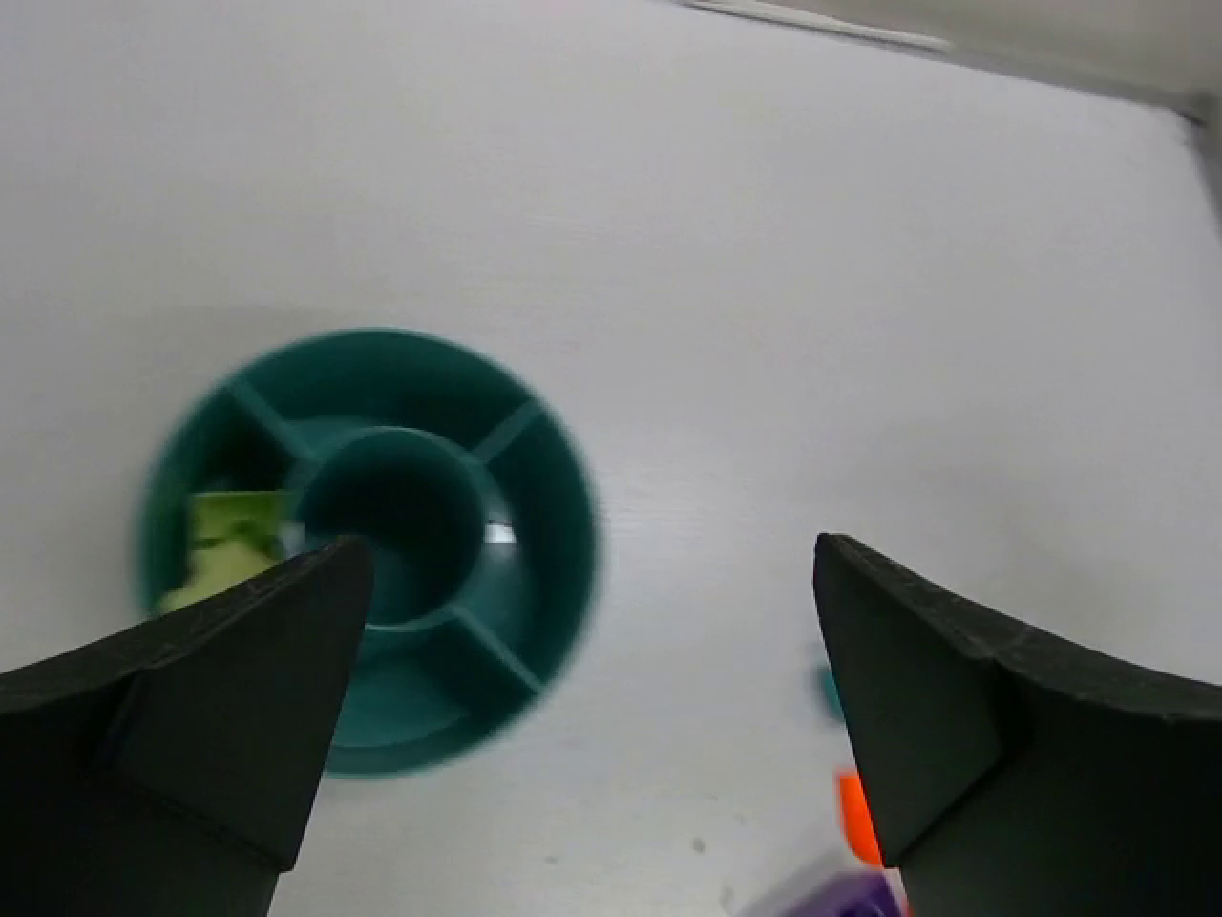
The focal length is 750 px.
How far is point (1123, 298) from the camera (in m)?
0.560
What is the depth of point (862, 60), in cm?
52.7
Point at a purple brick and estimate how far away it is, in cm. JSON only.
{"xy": [871, 889], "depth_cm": 35.1}
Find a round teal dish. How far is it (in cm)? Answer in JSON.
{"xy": [401, 440], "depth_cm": 24.0}
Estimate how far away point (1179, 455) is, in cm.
53.6
